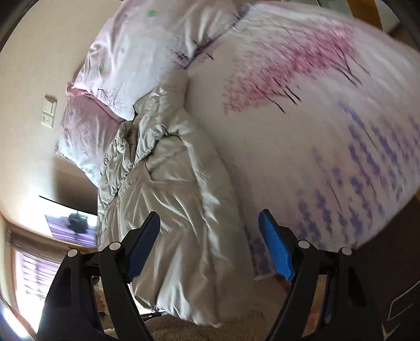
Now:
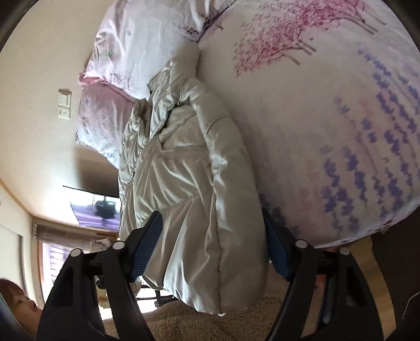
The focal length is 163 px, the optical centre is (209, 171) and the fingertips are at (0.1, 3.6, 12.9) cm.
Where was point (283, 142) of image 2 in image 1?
[264, 183]
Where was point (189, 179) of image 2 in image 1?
[181, 212]
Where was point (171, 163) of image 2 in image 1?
[161, 194]
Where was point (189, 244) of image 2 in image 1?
[186, 268]
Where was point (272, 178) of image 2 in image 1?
[254, 213]
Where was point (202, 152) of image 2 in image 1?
[193, 189]
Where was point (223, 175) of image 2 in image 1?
[216, 213]
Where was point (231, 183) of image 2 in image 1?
[223, 219]
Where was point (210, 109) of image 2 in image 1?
[201, 148]
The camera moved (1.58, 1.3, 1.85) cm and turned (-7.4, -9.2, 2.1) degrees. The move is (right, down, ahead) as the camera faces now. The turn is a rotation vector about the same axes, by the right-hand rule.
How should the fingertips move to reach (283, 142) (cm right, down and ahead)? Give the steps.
Match in image 1: (264, 183)
Lens distortion: too large to triangulate
Depth ≈ 11.2 cm
Right of the camera ≈ 5.5 cm
Down from the camera ≈ -2.2 cm
Offset = (right, down, depth) − fingertips = (5.5, -2.2, 11.2) − (0.1, 3.6, 12.9) = (5.4, -5.8, -1.7) cm
Between the fingers? no
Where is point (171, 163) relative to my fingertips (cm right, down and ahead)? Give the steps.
Match in image 1: (161, 194)
Lens distortion: small
With the camera's turn undone = (161, 194) rotated by (7.4, 9.2, -2.1) degrees = (189, 174)
Parallax in x = 189 − 171 = 18 px
Pixels from centre = 189 − 209 = -20 px
Depth = (focal length × move right − pixels from centre × move ahead) / parallax = (163 × 1.58 − (-20) × 1.85) / 18 = (257.54 − (-37)) / 18 = 294.54 / 18 = 16.4 cm
Right of the camera ≈ -4.0 cm
Down from the camera ≈ -0.9 cm
Offset = (right, down, depth) − fingertips = (-4.0, -0.9, 16.4) − (0.1, 3.6, 12.9) = (-4.1, -4.5, 3.5) cm
Between the fingers? no
